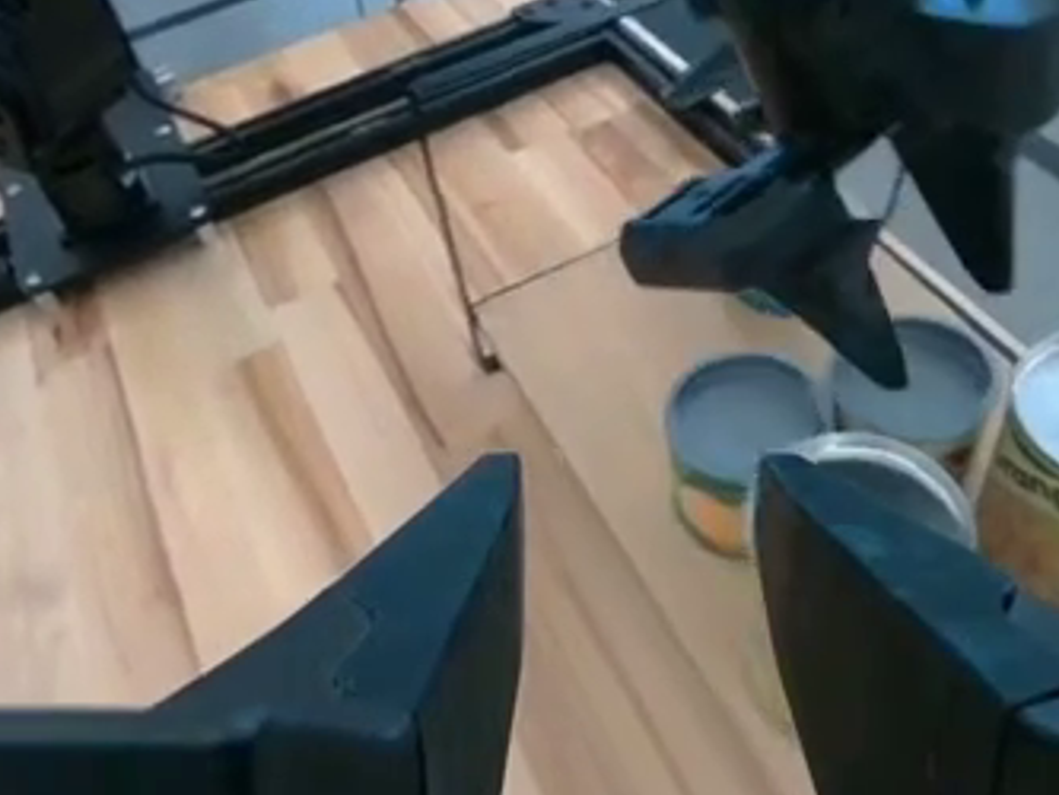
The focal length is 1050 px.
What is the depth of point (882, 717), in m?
0.08
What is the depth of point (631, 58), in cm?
74.6
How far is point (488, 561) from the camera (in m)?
0.08
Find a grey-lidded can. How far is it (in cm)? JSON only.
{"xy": [742, 414], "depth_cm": 40.8}
